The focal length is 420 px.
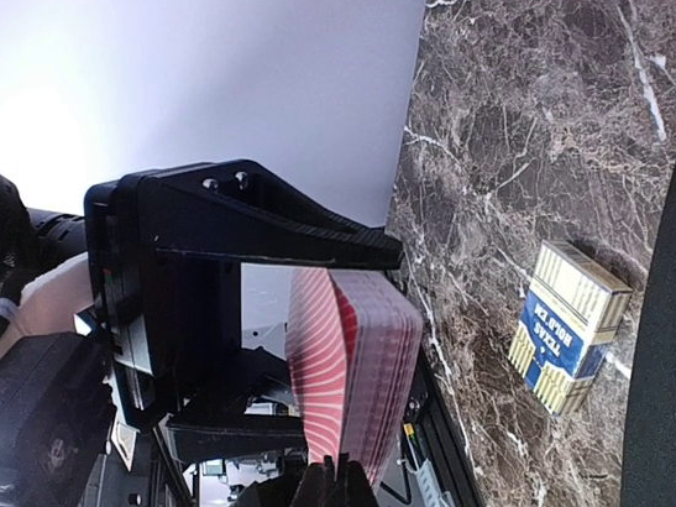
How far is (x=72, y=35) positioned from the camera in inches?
16.50

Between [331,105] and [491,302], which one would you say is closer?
[491,302]

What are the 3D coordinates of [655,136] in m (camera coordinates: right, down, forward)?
(0.162, -0.060, 0.169)

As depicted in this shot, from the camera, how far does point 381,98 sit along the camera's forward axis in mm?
555

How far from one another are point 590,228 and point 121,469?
6.013 meters

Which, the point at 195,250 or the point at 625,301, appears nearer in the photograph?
the point at 195,250

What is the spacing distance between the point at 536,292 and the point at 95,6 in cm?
56.6

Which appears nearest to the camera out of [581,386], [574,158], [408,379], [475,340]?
[408,379]

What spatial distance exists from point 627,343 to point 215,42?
52.5 centimetres

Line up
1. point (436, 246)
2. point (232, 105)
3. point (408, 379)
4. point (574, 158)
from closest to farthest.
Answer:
point (408, 379) → point (574, 158) → point (436, 246) → point (232, 105)

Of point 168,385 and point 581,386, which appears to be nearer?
point 168,385

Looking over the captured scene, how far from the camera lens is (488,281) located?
34.1cm

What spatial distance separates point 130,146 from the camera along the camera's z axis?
1.734 ft

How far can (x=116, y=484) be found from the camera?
4.404 m

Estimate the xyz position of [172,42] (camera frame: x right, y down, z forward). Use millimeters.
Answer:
(-207, -266, 461)

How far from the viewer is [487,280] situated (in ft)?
1.127

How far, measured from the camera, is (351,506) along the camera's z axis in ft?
0.228

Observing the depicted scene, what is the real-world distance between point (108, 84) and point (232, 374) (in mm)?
475

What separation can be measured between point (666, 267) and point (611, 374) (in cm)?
7.2

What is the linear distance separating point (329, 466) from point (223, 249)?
0.067 m

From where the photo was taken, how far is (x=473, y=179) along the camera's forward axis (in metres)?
0.363

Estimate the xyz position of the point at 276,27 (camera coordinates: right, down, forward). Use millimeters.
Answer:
(-77, -284, 478)

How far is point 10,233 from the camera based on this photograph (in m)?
0.142
